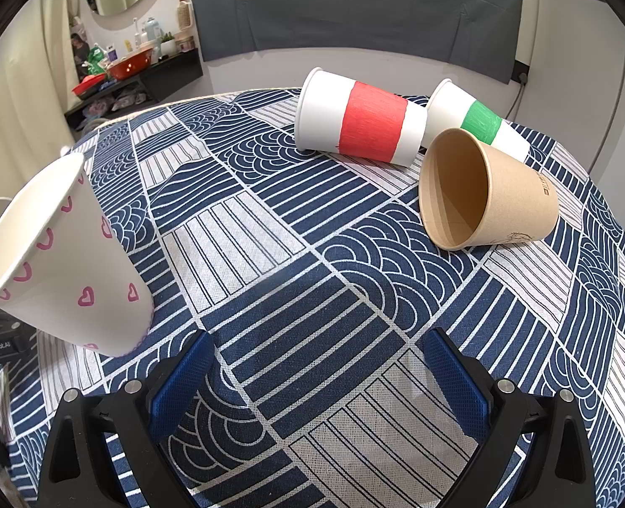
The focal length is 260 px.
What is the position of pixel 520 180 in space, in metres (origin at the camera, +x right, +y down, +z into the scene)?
(0.109, -0.040, 0.099)

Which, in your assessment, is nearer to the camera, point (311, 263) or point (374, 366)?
point (374, 366)

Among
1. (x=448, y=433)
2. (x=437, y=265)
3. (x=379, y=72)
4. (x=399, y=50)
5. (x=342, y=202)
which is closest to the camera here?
(x=448, y=433)

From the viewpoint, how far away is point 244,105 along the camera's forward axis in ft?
0.963

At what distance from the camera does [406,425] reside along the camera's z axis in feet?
0.289

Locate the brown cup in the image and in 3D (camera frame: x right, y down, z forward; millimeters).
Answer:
(488,195), at (78, -27, 94)

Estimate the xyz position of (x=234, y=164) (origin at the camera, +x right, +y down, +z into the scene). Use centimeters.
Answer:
(-6.6, -7.6, 20.5)

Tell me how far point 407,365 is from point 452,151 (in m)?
0.124

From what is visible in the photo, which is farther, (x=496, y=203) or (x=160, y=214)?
(x=160, y=214)

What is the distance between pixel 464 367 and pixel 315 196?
139 mm

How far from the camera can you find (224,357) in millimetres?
111

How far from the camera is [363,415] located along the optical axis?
93mm

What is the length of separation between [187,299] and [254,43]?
97.4cm

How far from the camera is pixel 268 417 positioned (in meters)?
0.094

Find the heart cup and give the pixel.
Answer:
(70, 262)

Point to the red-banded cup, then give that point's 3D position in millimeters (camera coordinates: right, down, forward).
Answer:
[362,117], at (34, -94, 158)

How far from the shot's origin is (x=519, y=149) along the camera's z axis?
143 millimetres

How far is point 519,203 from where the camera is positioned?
10.0cm

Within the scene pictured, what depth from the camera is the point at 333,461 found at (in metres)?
0.081

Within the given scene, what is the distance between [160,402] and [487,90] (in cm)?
108.2
